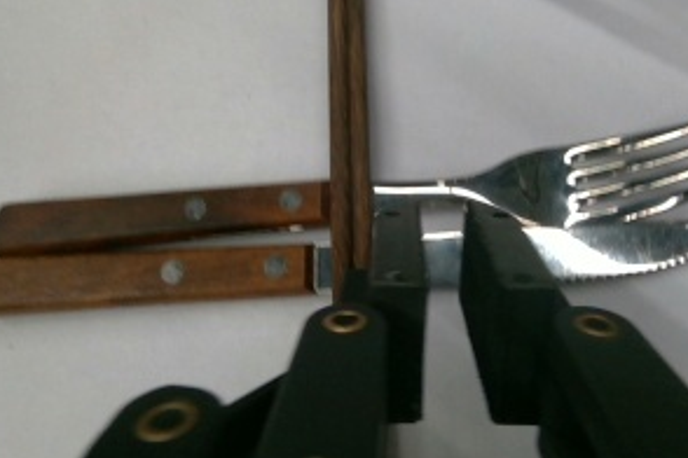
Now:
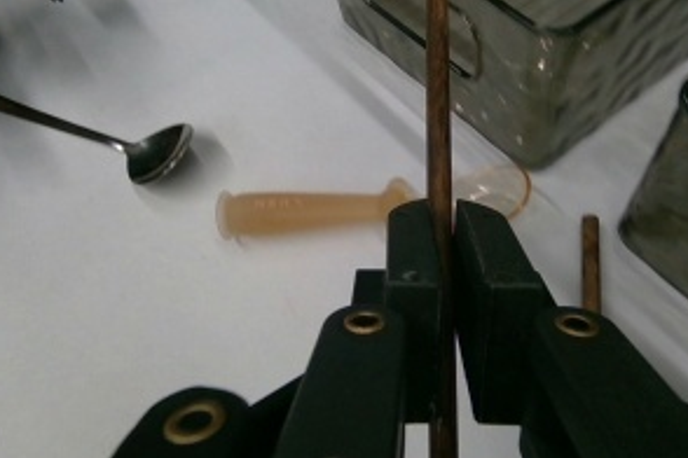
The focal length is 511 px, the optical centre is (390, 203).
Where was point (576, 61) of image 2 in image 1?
out of view
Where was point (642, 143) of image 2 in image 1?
out of view
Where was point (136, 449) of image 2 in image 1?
on the gripper
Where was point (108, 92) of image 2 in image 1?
out of view
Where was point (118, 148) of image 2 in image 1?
out of view
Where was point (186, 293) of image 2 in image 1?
out of view
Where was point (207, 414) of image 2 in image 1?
on the gripper
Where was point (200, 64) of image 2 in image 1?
out of view
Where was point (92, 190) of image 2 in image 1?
out of view
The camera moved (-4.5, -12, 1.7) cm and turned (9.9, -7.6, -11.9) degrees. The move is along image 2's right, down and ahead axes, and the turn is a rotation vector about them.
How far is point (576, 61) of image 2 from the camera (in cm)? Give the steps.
Match in image 1: out of view, so can't triangulate
Depth by eye ~ 16.8 cm
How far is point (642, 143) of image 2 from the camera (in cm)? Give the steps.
Match in image 1: out of view, so can't triangulate
Depth by eye ~ 21.6 cm
